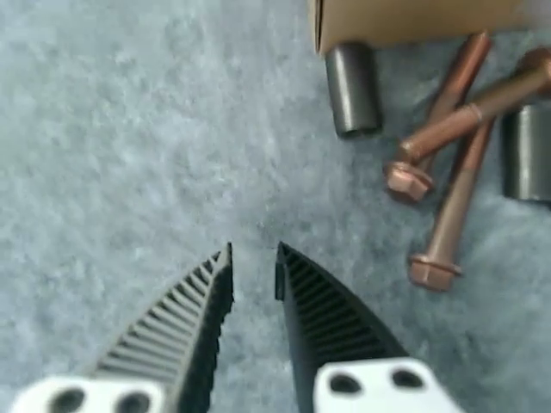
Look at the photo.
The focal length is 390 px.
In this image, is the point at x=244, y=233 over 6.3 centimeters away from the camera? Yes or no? Yes
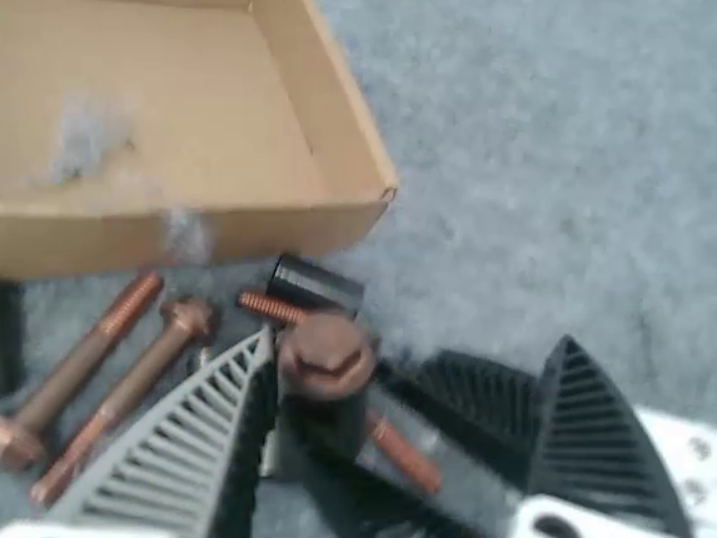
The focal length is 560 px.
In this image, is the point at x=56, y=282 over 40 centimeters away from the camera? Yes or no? No
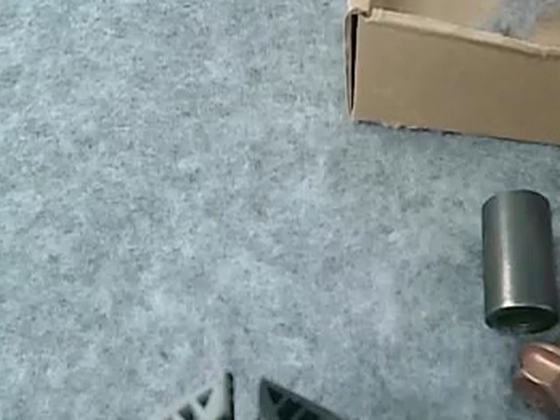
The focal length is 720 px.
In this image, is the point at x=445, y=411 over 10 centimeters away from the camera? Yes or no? Yes
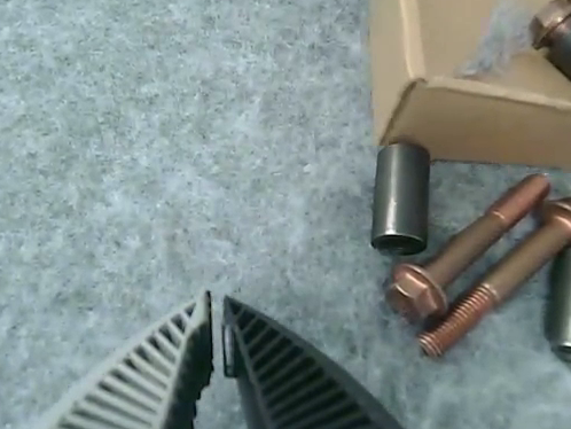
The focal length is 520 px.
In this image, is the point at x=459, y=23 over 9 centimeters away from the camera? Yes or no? Yes
